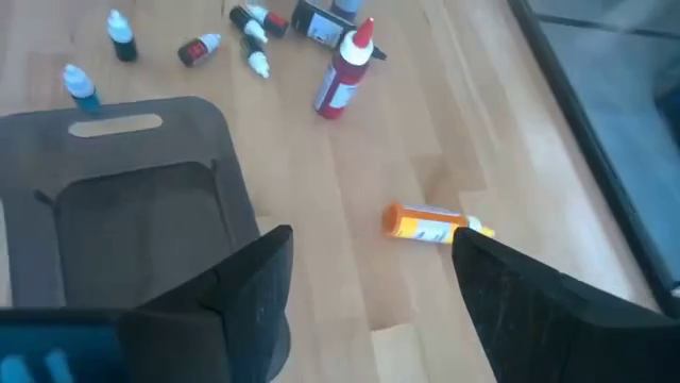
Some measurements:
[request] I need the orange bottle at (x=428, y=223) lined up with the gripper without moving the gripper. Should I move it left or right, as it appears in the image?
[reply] left
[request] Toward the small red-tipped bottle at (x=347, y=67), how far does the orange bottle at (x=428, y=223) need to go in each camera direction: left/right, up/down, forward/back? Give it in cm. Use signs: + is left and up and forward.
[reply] (+7.7, +14.3, -1.7)
